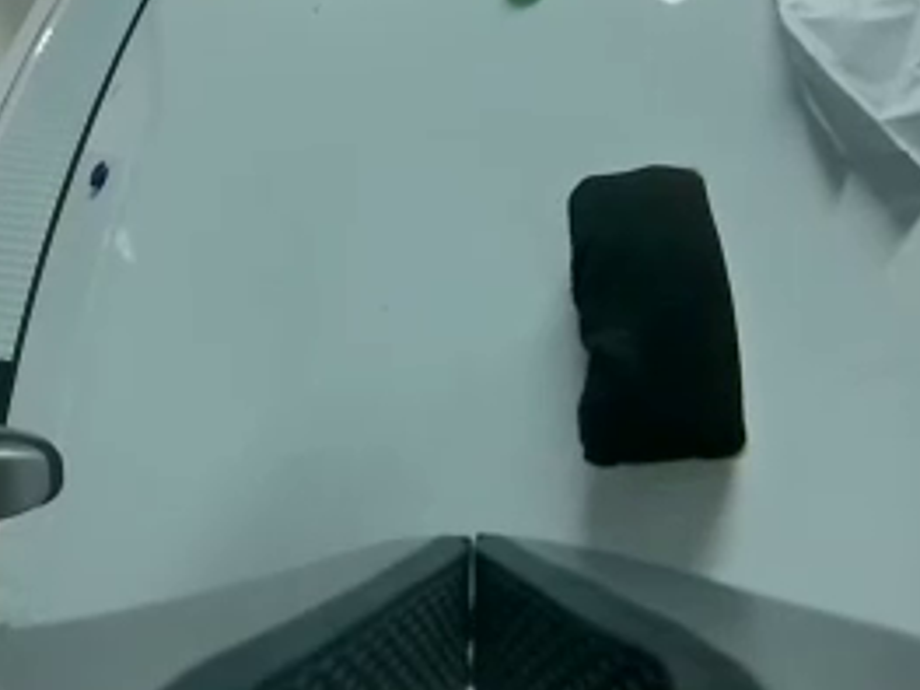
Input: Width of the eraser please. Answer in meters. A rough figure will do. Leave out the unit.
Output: 0.05
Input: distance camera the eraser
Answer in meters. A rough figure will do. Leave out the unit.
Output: 0.17
